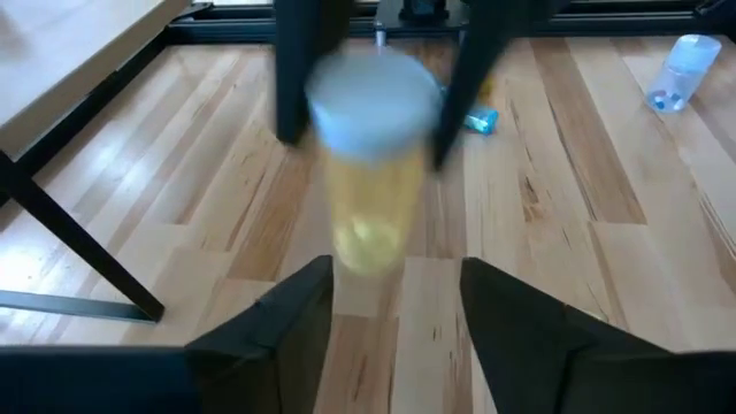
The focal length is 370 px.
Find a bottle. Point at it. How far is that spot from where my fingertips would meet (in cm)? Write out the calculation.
Where the fingertips would meet: at (405, 275), depth ≈ 11.0 cm
Bottle: at (696, 50), depth ≈ 31.6 cm
Forward = object depth - fingertip depth = 31.6 - 11.0 = 20.6 cm
Right of the fingertips ≈ 26.9 cm
Down from the fingertips ≈ -15.6 cm
Total distance = sqrt(forward^2 + right^2 + down^2) = sqrt(20.6^2 + 26.9^2 + (-15.6)^2) = 37.3 cm
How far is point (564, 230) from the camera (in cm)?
27.2
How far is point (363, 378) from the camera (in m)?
0.214
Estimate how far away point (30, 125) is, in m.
0.159
